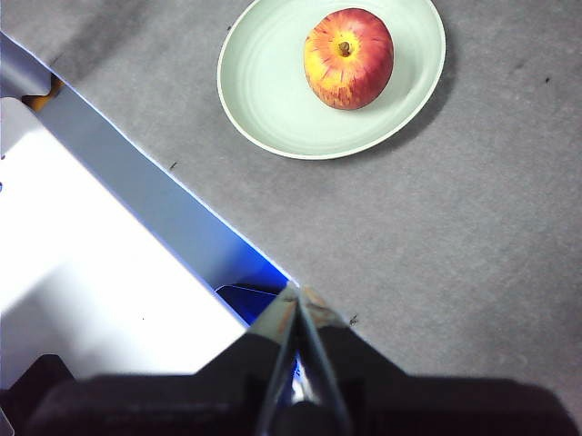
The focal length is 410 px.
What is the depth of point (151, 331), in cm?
34.0
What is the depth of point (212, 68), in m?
0.417
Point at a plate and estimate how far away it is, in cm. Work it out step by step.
Location: (274, 101)
Endpoints: (217, 79), (438, 79)
Size in the image = 438 − 217 = 221 px
Physical size ≈ 19.4 cm
Depth = focal length × physical size / size in the image = 410 × 19.4 / 221 = 36.0 cm
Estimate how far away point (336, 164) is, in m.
0.353
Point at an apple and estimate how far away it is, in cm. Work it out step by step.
Location: (347, 59)
Endpoints: (304, 59), (393, 59)
Size in the image = 393 − 304 = 89 px
Physical size ≈ 6.8 cm
Depth = focal length × physical size / size in the image = 410 × 6.8 / 89 = 31.3 cm
